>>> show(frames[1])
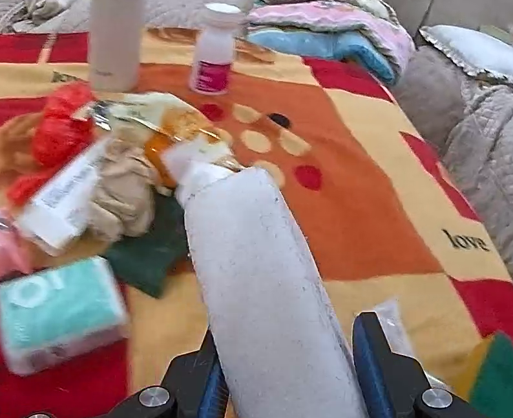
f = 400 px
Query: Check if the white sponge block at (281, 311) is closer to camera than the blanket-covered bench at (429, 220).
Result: Yes.
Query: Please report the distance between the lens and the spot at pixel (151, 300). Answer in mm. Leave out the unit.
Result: 250
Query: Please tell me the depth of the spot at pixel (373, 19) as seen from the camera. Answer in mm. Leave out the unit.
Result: 1047
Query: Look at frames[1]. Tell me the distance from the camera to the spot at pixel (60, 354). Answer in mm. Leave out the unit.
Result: 197
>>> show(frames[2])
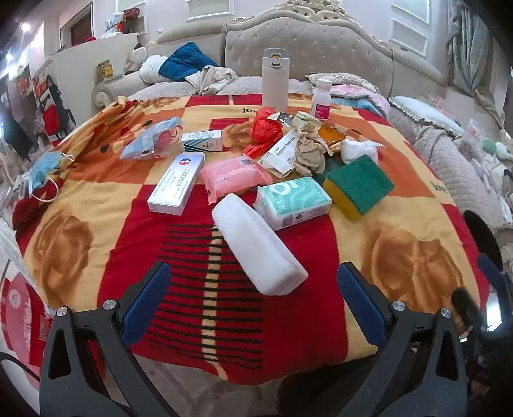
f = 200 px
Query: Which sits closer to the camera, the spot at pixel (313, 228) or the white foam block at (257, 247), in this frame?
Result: white foam block at (257, 247)
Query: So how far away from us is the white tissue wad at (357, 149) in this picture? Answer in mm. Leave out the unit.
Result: 274
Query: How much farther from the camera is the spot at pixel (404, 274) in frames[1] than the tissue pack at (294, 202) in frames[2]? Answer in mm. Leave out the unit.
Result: 96
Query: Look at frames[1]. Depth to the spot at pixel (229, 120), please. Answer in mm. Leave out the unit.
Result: 432
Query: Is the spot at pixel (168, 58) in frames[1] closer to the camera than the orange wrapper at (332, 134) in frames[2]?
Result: No.
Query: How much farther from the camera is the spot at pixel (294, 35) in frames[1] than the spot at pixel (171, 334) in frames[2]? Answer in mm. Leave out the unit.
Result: 885
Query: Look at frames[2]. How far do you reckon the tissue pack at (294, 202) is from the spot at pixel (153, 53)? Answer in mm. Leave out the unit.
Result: 2207
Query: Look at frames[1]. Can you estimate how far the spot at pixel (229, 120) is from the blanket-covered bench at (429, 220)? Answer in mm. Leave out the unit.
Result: 238
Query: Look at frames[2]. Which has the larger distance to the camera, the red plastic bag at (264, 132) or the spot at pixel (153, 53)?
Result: spot at pixel (153, 53)
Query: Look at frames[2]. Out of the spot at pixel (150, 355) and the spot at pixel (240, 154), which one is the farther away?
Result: spot at pixel (240, 154)
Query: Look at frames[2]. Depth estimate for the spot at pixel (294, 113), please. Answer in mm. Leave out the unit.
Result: 459
